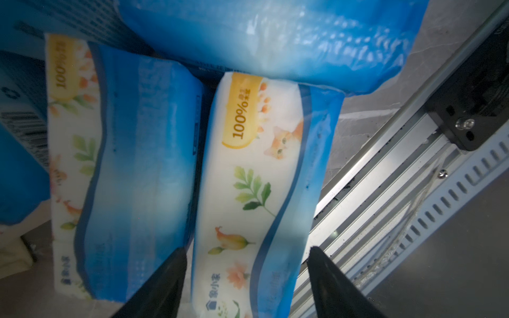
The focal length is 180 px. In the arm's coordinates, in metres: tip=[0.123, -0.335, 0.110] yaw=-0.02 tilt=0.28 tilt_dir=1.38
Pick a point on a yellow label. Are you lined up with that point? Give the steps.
Yellow label: pixel (241, 123)
Spot straight below the gripper: (249, 253)
Offset right in the image ≈ -0.004 m
Offset up in the image ≈ 0.066 m
Image right, in the arm's axes = (cos(yaw), sin(yaw)) = (cos(-0.02), sin(-0.02)) = (1.000, -0.020)
Image up, in the arm's axes = (-sin(yaw), cos(yaw)) = (0.020, 1.000)
Move = offset right × image right + offset up × image up = -0.004 × (1.000, -0.020) + 0.066 × (0.020, 1.000) = (-0.003, 0.066) m
New position = tip + move = (0.123, -0.335) + (-0.003, 0.066) = (0.120, -0.269) m
Length of the move = √((-0.003)² + 0.066²) = 0.066 m
Lined up (within 0.02 m)? 0.066 ≥ 0.02, so no
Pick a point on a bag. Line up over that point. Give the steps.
Bag: pixel (273, 120)
Spot straight below the gripper: (249, 253)
Offset right in the image ≈ 0.012 m
Offset up in the image ≈ 0.067 m
Image right, in the arm's axes = (cos(yaw), sin(yaw)) = (cos(-0.02), sin(-0.02)) = (1.000, -0.020)
Image up, in the arm's axes = (-sin(yaw), cos(yaw)) = (0.020, 1.000)
Move = offset right × image right + offset up × image up = 0.012 × (1.000, -0.020) + 0.067 × (0.020, 1.000) = (0.013, 0.067) m
New position = tip + move = (0.123, -0.335) + (0.013, 0.067) = (0.136, -0.268) m
Length of the move = √(0.013² + 0.067²) = 0.068 m
Lined up before the move (within 0.02 m)? 0.068 ≥ 0.02, so no
